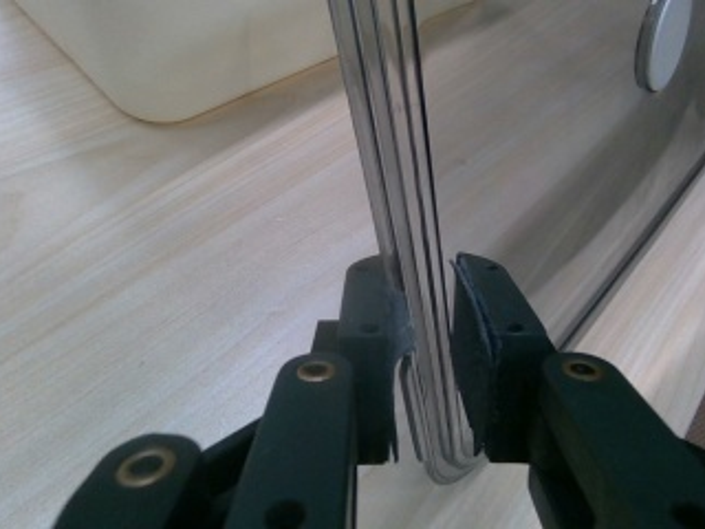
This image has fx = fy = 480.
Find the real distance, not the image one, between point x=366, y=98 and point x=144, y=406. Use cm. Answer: ~13.6 cm.
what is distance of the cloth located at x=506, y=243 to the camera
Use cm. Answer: Not in this picture.
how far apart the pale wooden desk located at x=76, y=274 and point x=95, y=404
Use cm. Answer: ~5.3 cm.
